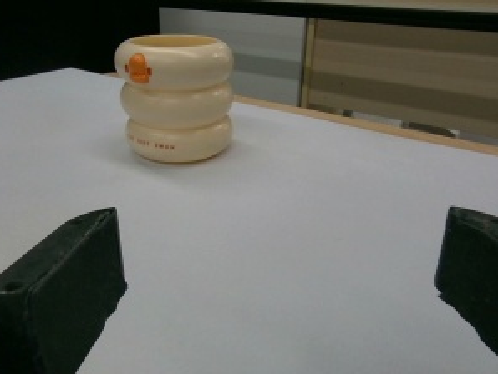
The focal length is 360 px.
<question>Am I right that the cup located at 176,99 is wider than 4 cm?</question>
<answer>yes</answer>
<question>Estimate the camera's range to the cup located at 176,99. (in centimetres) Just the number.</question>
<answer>29.6</answer>
